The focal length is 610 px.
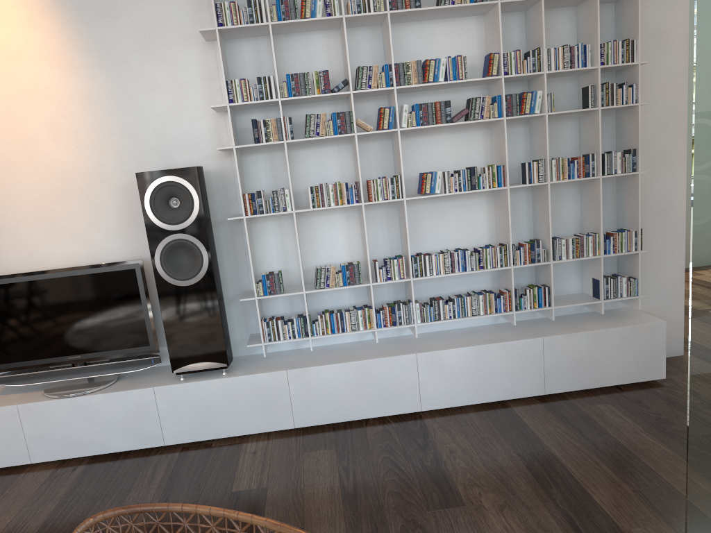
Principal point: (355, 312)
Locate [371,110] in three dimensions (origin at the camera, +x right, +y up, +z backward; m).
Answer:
(0.08, 1.02, -3.10)

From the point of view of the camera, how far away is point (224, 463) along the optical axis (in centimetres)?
281

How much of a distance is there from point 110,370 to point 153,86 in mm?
1418

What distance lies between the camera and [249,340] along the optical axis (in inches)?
125

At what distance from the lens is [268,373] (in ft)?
9.78

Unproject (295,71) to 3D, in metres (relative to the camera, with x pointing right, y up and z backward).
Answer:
(-0.30, 1.19, -3.02)

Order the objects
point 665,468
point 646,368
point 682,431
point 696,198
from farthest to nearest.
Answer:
point 646,368, point 682,431, point 665,468, point 696,198

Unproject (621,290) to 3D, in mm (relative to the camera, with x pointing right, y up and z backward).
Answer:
(1387, 116, -3198)

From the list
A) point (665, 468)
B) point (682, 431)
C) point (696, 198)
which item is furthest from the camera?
point (682, 431)

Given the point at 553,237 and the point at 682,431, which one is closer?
the point at 682,431

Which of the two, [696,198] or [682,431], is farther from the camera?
[682,431]

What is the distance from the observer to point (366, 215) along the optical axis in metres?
3.21

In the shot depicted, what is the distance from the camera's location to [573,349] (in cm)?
309

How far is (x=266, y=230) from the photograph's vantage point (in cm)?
318

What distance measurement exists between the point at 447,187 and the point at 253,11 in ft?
3.93

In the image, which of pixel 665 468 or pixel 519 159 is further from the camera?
pixel 519 159

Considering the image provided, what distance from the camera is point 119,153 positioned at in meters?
3.04

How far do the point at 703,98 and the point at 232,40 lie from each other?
249cm

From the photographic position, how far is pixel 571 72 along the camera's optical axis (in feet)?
9.80

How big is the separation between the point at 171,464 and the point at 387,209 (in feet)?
5.41

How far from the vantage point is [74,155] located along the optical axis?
302 centimetres

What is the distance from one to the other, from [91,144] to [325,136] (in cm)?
115

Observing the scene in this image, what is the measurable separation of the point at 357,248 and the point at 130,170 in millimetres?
1208
